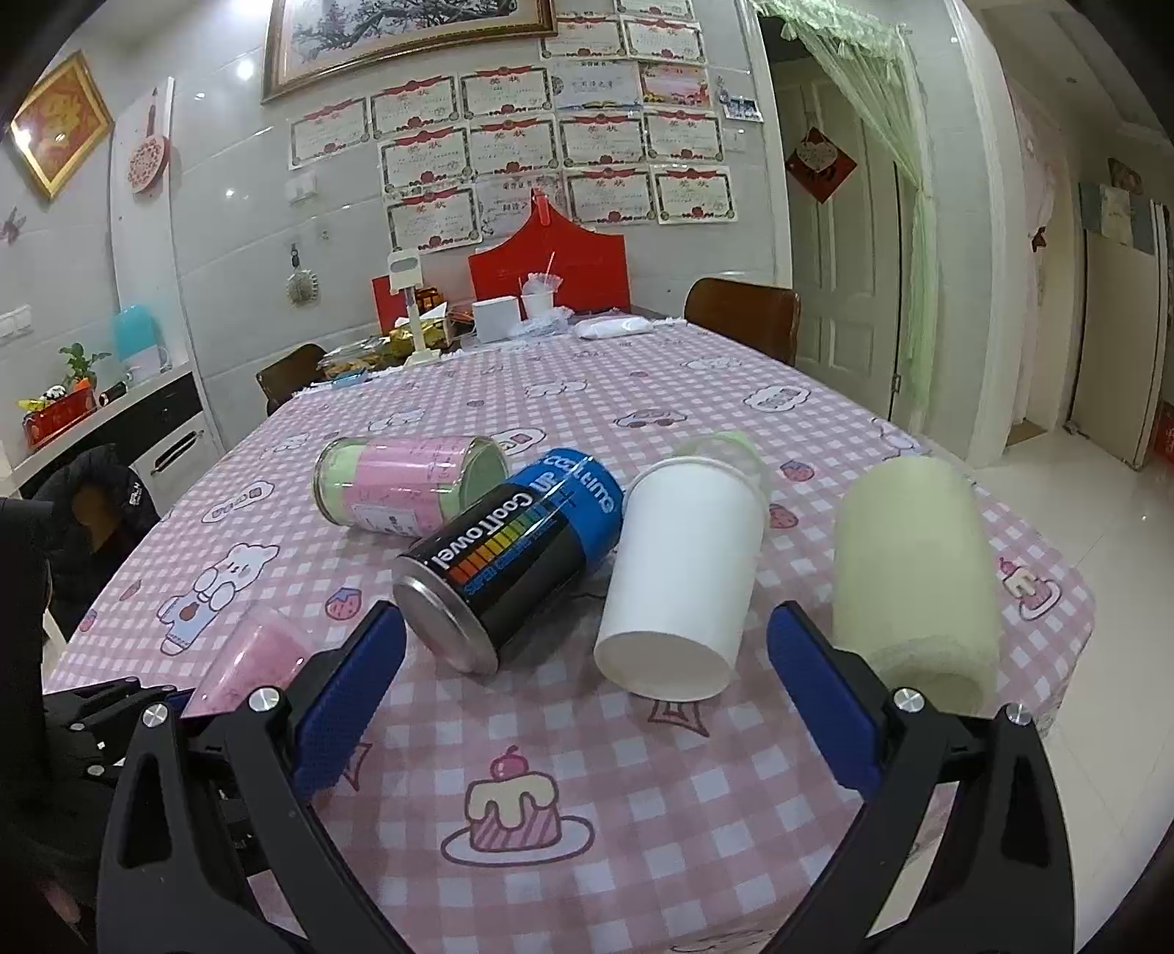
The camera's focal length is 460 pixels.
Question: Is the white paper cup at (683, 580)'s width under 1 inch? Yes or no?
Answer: no

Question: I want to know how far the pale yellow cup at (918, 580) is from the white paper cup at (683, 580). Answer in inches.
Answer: 3.4 inches

